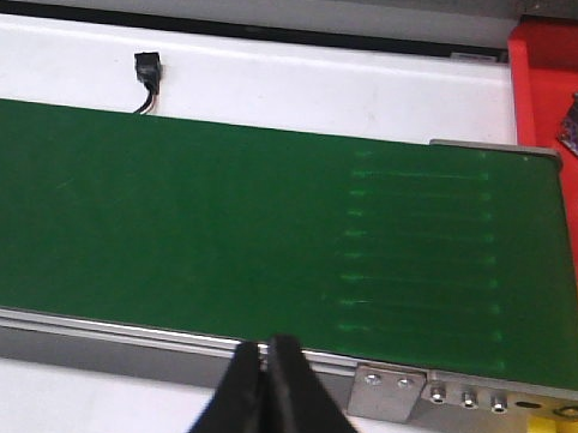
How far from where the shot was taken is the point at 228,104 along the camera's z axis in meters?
0.489

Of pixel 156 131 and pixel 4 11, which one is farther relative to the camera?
pixel 4 11

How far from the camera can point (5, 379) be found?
347mm

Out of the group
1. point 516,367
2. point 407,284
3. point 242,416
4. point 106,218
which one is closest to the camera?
point 242,416

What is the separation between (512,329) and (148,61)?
356 millimetres

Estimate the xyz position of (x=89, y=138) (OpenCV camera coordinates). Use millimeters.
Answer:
(-126, -49, 369)

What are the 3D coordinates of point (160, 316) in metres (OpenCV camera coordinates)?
(-0.066, 0.051, 0.299)

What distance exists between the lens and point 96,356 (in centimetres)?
32.8

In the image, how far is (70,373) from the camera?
350 millimetres

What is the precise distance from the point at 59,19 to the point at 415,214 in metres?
0.406

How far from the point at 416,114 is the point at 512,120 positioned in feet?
0.246

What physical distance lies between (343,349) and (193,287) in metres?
0.084

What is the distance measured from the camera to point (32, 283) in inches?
12.17

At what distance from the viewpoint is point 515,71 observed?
18.62 inches

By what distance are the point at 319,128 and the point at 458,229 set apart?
0.175m

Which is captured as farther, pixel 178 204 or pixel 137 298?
pixel 178 204

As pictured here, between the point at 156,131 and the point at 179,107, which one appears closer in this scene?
the point at 156,131

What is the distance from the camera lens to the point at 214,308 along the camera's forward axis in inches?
11.88

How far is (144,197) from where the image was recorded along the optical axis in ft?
1.128

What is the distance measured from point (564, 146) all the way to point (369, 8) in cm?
19.2

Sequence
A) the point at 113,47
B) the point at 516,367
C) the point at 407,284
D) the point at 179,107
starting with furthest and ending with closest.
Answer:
the point at 113,47 → the point at 179,107 → the point at 407,284 → the point at 516,367

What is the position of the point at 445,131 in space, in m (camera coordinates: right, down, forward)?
(0.123, -0.067, 0.474)

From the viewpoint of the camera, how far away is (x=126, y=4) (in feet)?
1.780
